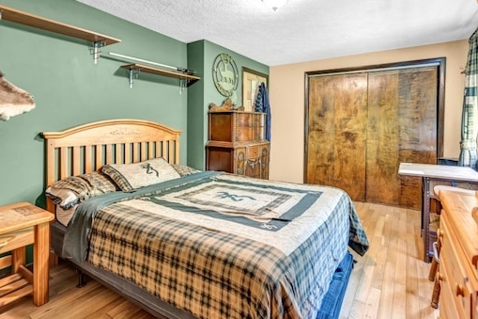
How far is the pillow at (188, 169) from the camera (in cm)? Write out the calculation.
Edge pixels: (172, 165), (202, 171)
True size: about 35.4 cm
Apparent size = sqrt((202 - 172)^2 + (171 - 165)^2) = 31 px
Focal length: about 250 px
Depth = focal length * true size / apparent size = 250 * 35.4 / 31 = 285.5 cm
